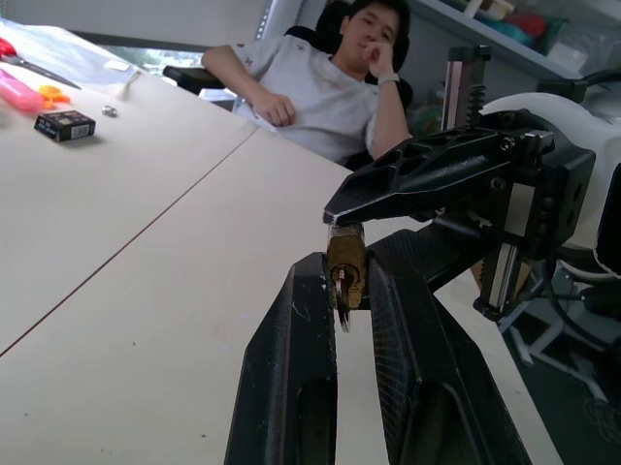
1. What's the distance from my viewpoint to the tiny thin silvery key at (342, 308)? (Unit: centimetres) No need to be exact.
10
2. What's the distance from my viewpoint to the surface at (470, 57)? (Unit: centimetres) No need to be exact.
13
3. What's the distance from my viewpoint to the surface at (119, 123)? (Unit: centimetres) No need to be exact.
45
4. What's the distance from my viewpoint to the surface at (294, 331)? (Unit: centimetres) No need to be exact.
7
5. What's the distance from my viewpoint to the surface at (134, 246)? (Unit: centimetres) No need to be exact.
29
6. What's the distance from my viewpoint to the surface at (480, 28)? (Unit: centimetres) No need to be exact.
125
